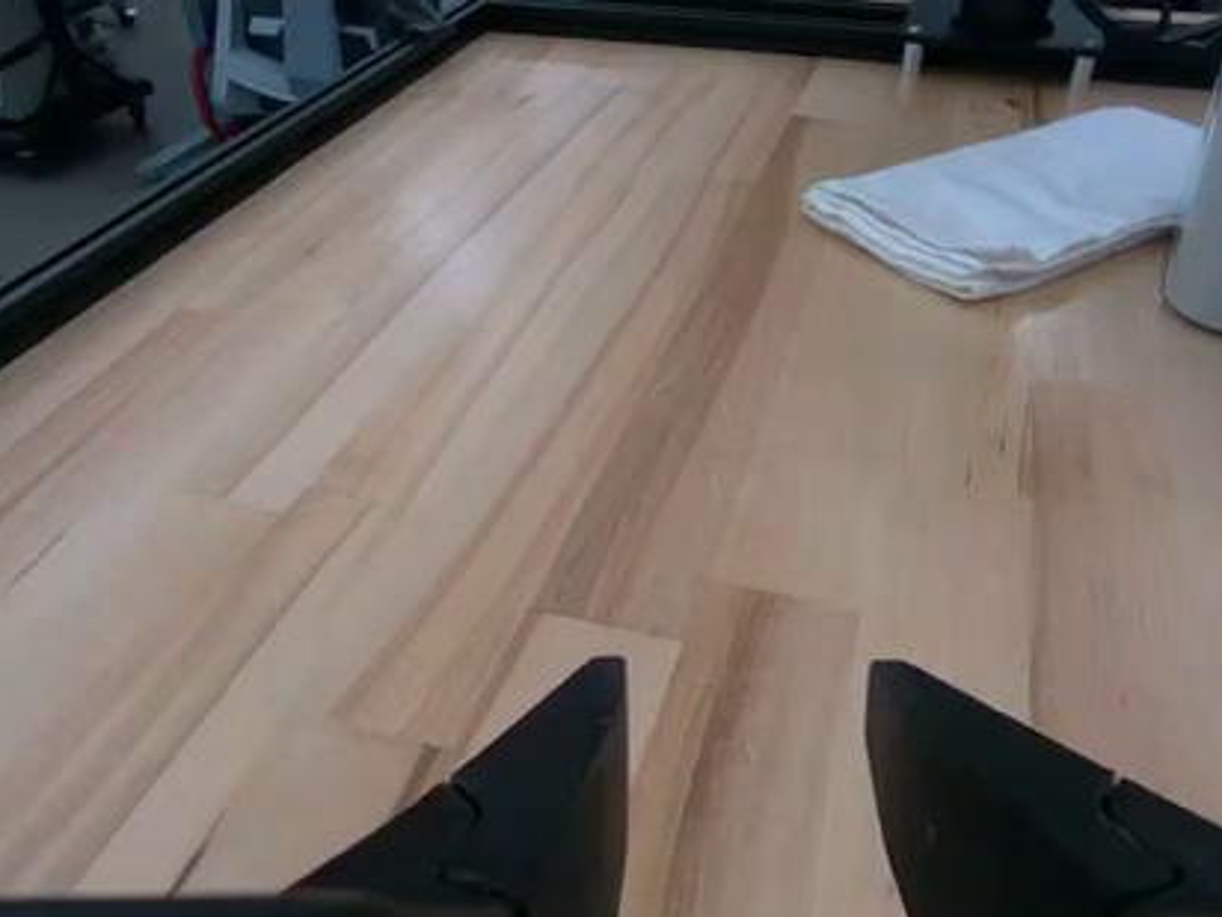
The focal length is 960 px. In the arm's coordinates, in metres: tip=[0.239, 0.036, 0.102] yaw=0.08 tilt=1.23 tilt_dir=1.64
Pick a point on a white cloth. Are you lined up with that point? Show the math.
White cloth: at (989, 218)
Spot straight below the gripper: below the image
Offset right in the image ≈ 0.143 m
Offset up in the image ≈ 0.366 m
Image right, in the arm's axes = (cos(yaw), sin(yaw)) = (cos(0.08), sin(0.08)) = (0.997, 0.080)
Image up, in the arm's axes = (-sin(yaw), cos(yaw)) = (-0.080, 0.997)
Move = offset right × image right + offset up × image up = 0.143 × (0.997, 0.080) + 0.366 × (-0.080, 0.997) = (0.113, 0.376) m
Goal = tip + move = (0.239, 0.036) + (0.113, 0.376) = (0.352, 0.412) m
Length of the move = √(0.113² + 0.376²) = 0.393 m
Lined up (within 0.02 m)? 0.393 ≥ 0.02, so no
